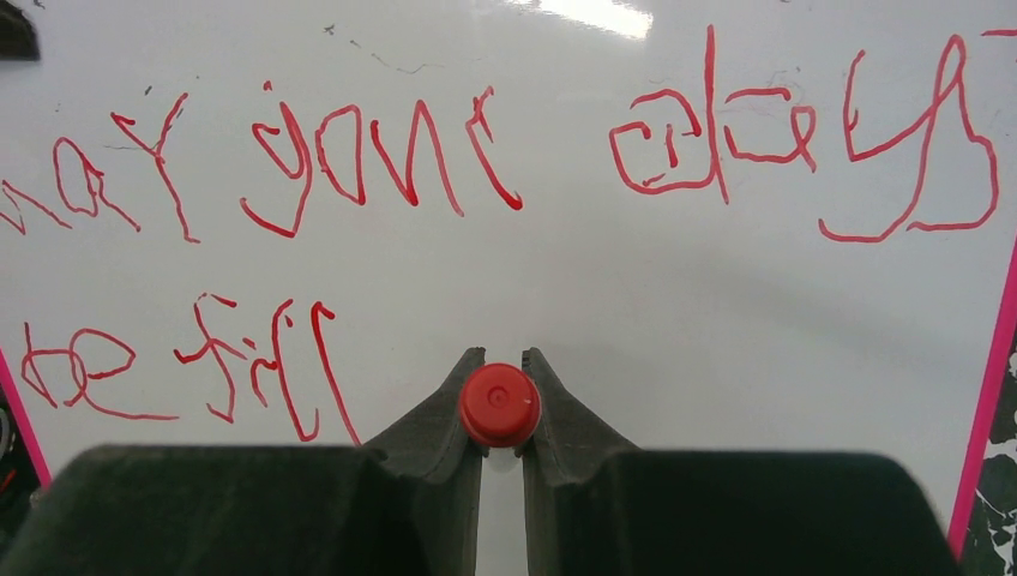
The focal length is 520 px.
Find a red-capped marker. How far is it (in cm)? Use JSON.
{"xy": [500, 405], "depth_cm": 9.6}
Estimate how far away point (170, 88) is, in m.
0.189
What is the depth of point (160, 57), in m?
0.187
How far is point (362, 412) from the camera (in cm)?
22.1
